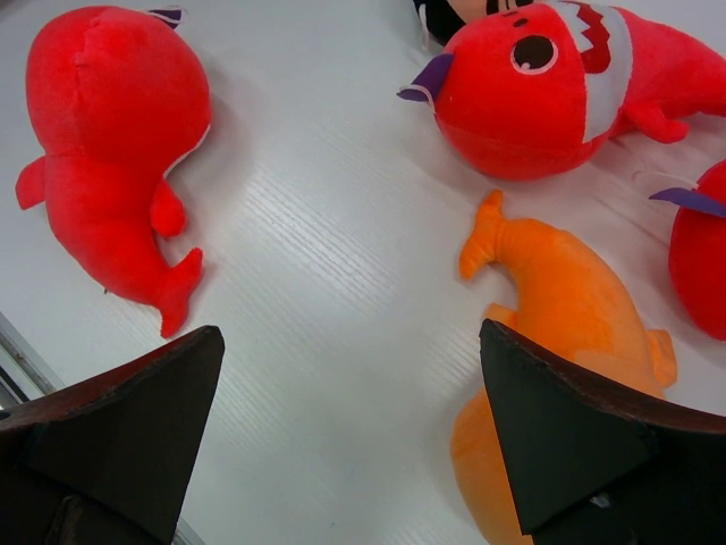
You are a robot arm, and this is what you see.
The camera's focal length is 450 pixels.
> Suppose a light puff of air blows the tail fin at pixel (183, 278) slightly toward the camera's right. Do the tail fin at pixel (183, 278) and the orange toy at pixel (575, 311) end up closer together or further apart?
1. closer together 2. further apart
1.
> If this photo were printed on thin paper and viewed through the back against a light, would the tail fin at pixel (183, 278) appear to the right or left of the orange toy at pixel (575, 311)?
1. right 2. left
1.
